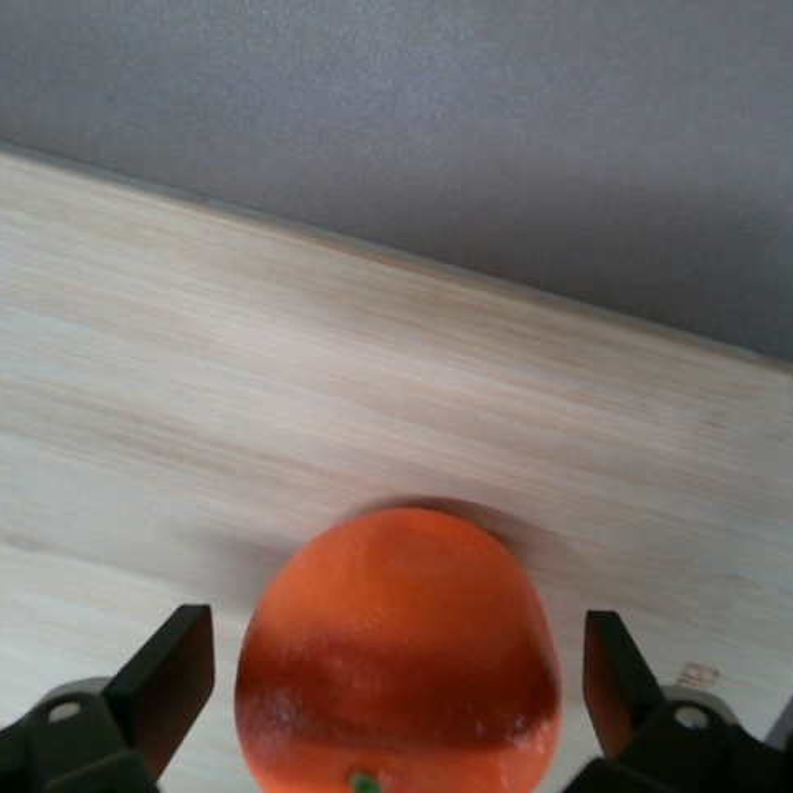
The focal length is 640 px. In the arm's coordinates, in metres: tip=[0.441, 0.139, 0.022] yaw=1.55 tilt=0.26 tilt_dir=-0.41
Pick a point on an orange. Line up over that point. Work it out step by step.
Orange: pixel (398, 669)
Where the gripper would land: (399, 645)
Offset right in the picture ≈ 0.007 m
Offset up in the picture ≈ 0.022 m, ignoring height (the point only appears below the landing spot because of the viewpoint)
Picture right, in the arm's axes = (cos(yaw), sin(yaw)) = (cos(1.55), sin(1.55)) = (0.021, 1.000)
Picture up, in the arm's axes = (-sin(yaw), cos(yaw)) = (-1.000, 0.021)
Move = offset right · picture right + offset up · picture up = 0.007 · (0.021, 1.000) + 0.022 · (-1.000, 0.021) = (-0.022, 0.007) m
Target = tip + move = (0.441, 0.139) + (-0.022, 0.007) = (0.419, 0.146) m
Distance to move = √((-0.022)² + 0.007²) = 0.023 m
Lined up before the move (within 0.02 m)? 0.023 ≥ 0.02, so no
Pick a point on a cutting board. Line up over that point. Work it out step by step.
Cutting board: pixel (164, 384)
Where the gripper would land: (399, 645)
Offset right in the picture ≈ -0.059 m
Offset up in the picture ≈ 0.066 m
Picture right, in the arm's axes = (cos(yaw), sin(yaw)) = (cos(1.55), sin(1.55)) = (0.021, 1.000)
Picture up, in the arm's axes = (-sin(yaw), cos(yaw)) = (-1.000, 0.021)
Move = offset right · picture right + offset up · picture up = -0.059 · (0.021, 1.000) + 0.066 · (-1.000, 0.021) = (-0.067, -0.058) m
Target = tip + move = (0.441, 0.139) + (-0.067, -0.058) = (0.374, 0.081) m
Distance to move = √((-0.067)² + (-0.058)²) = 0.089 m
Lined up before the move (within 0.02 m)? 0.089 ≥ 0.02, so no
